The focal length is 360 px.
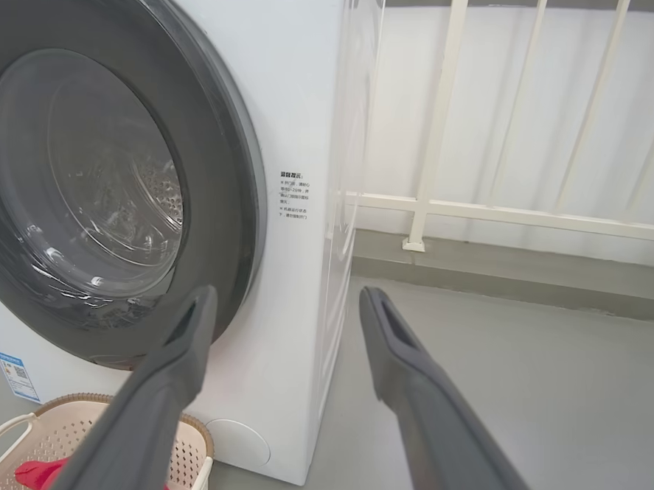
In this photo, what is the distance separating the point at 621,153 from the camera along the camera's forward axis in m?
1.21

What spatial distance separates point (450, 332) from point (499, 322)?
172 millimetres

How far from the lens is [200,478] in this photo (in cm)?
39.8

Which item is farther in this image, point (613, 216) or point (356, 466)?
point (613, 216)

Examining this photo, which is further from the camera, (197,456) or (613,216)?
(613,216)

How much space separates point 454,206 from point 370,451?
87.1cm

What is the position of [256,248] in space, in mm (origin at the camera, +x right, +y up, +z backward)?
(-71, -4, -361)

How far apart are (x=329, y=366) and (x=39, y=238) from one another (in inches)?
20.79

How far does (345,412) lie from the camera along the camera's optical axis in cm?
71.6

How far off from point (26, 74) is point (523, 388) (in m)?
1.04

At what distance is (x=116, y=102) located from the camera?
376 mm

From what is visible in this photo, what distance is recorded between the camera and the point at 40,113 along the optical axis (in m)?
0.41

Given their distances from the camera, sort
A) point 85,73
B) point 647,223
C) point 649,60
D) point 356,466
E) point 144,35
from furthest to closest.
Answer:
1. point 647,223
2. point 649,60
3. point 356,466
4. point 85,73
5. point 144,35

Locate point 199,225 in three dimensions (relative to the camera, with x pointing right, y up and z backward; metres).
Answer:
(-0.134, 0.021, -0.366)

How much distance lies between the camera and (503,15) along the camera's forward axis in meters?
1.15

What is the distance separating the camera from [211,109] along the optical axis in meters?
0.30

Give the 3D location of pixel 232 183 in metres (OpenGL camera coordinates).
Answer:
(-0.086, 0.056, -0.323)

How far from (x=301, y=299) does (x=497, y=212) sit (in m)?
1.05

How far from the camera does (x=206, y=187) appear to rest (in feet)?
1.12

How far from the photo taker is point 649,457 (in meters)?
0.69

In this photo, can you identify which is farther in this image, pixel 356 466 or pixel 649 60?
pixel 649 60

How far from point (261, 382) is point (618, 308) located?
117.3 cm

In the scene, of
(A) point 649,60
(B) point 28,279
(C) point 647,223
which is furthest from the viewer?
(C) point 647,223
